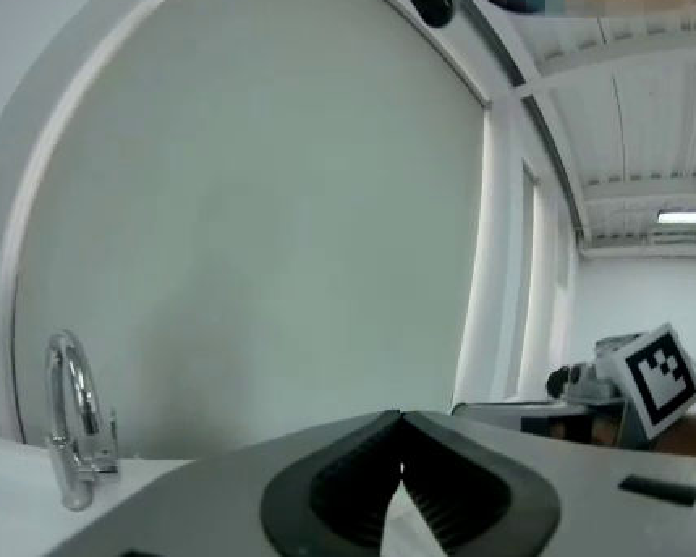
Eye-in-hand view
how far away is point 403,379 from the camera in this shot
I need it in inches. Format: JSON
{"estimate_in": 34.1}
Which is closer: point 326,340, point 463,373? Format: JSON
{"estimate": "point 326,340"}
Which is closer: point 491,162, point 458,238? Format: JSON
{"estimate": "point 458,238"}
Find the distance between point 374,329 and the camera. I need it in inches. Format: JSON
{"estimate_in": 31.1}
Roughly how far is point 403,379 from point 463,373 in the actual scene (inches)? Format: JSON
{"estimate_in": 16.1}
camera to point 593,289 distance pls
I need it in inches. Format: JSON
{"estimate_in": 99.2}
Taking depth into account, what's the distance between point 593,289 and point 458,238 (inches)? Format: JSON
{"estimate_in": 135.4}
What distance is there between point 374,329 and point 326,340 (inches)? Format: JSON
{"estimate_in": 7.1}
